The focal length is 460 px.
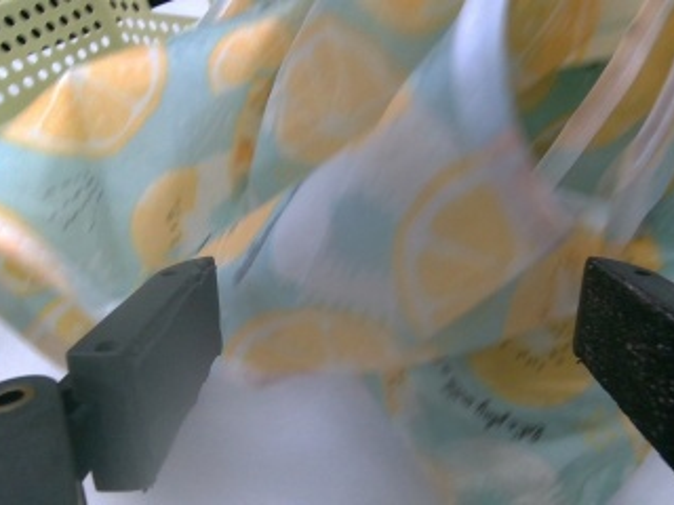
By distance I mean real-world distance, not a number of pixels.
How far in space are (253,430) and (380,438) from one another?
0.186 ft

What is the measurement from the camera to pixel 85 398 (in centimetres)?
6.3

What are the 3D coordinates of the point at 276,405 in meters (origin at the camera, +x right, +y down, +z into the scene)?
(-0.028, 0.072, 0.216)

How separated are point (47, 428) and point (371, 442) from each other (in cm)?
16.4

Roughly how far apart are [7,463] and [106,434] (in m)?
0.02

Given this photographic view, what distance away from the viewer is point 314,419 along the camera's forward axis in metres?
0.21

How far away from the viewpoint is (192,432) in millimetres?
212

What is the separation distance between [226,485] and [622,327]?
0.568 feet

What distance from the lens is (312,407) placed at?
21.2 cm

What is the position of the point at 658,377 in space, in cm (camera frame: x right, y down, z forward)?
(5.1, 2.0, 7.0)

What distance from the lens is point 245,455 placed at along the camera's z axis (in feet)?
0.65

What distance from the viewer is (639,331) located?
0.242 feet

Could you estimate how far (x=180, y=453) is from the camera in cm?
20.6

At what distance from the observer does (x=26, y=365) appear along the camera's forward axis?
252 millimetres

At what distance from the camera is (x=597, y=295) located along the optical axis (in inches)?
3.33

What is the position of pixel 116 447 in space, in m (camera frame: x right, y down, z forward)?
(-0.031, 0.028, 0.066)
